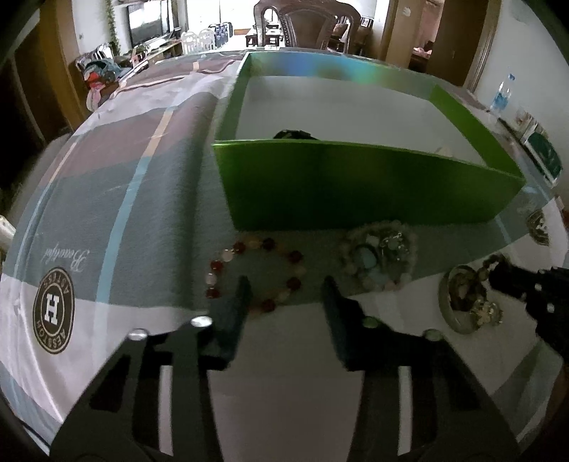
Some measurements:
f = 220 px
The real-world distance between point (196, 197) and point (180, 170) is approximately 33mm.
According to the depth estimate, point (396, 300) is 128mm from the camera.
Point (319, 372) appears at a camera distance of 104mm.
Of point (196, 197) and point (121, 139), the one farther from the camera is point (121, 139).
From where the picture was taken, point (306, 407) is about 92mm away.
